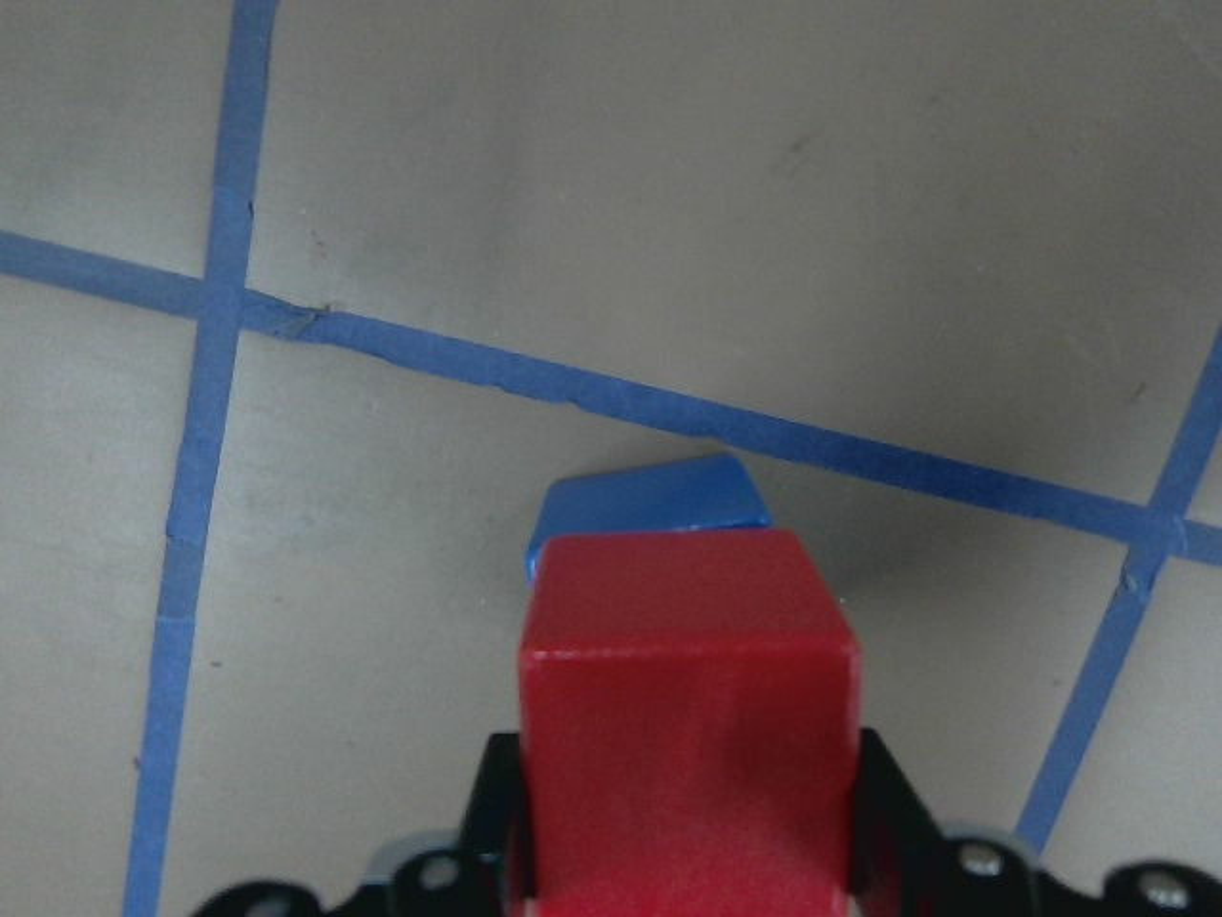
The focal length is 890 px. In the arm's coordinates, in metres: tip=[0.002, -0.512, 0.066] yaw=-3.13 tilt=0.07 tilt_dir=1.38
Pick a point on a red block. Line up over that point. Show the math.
Red block: pixel (690, 660)
Going straight down, the gripper lands at: (680, 778)
Offset right in the image ~ 0.000 m
Offset up in the image ~ 0.033 m
Image right, in the arm's axes = (cos(yaw), sin(yaw)) = (cos(-3.13), sin(-3.13)) = (-1.000, -0.012)
Image up, in the arm's axes = (-sin(yaw), cos(yaw)) = (0.012, -1.000)
Move = offset right * image right + offset up * image up = 0.000 * (-1.000, -0.012) + 0.033 * (0.012, -1.000) = (0.000, -0.033) m
New position = tip + move = (0.002, -0.512) + (0.000, -0.033) = (0.002, -0.545) m
Distance to move = sqrt(0.000**2 + (-0.033)**2) = 0.033 m
Lined up before moving (within 0.02 m)? 0.033 >= 0.02, so no
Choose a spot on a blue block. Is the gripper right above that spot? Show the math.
Blue block: pixel (694, 495)
Going straight down, the gripper lands at: (680, 778)
Offset right in the image ~ 0.005 m
Offset up in the image ~ 0.042 m
Image right, in the arm's axes = (cos(yaw), sin(yaw)) = (cos(-3.13), sin(-3.13)) = (-1.000, -0.012)
Image up, in the arm's axes = (-sin(yaw), cos(yaw)) = (0.012, -1.000)
Move = offset right * image right + offset up * image up = 0.005 * (-1.000, -0.012) + 0.042 * (0.012, -1.000) = (-0.004, -0.042) m
New position = tip + move = (0.002, -0.512) + (-0.004, -0.042) = (-0.002, -0.554) m
Distance to move = sqrt((-0.004)**2 + (-0.042)**2) = 0.042 m
Lined up (within 0.02 m)? 0.042 >= 0.02, so no
